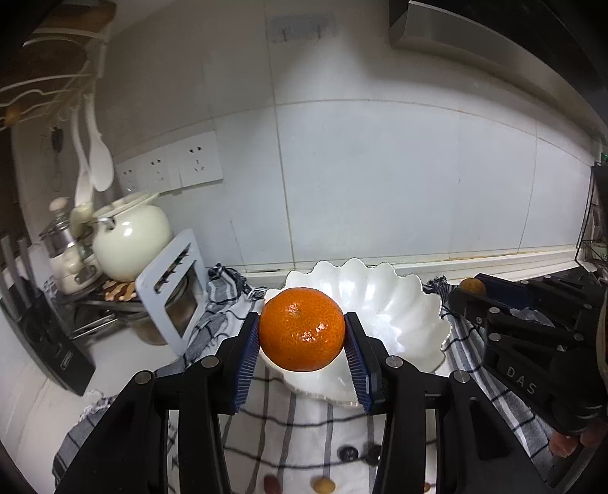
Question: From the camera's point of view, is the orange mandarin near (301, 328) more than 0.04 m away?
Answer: yes

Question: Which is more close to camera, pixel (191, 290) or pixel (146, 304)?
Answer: Pixel (146, 304), it seems.

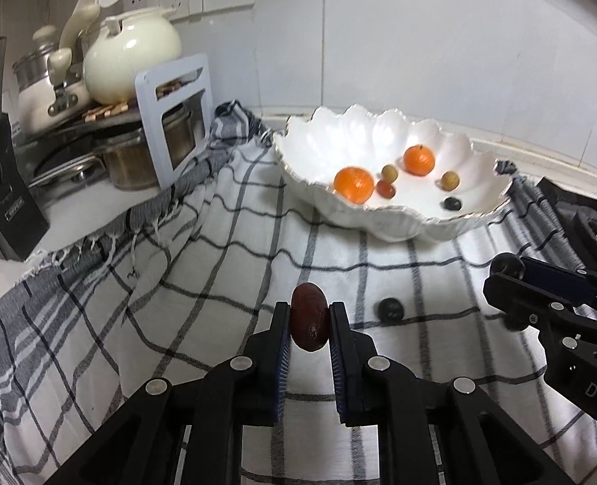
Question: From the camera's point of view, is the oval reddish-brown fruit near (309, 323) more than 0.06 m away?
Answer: yes

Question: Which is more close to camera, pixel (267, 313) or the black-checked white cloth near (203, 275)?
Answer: Pixel (267, 313), it seems.

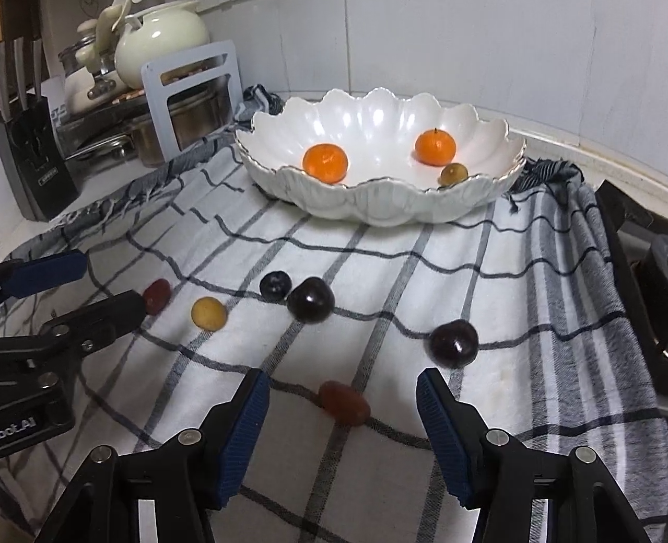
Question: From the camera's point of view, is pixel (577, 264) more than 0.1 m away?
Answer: yes

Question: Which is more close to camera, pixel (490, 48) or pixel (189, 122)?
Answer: Pixel (490, 48), it seems.

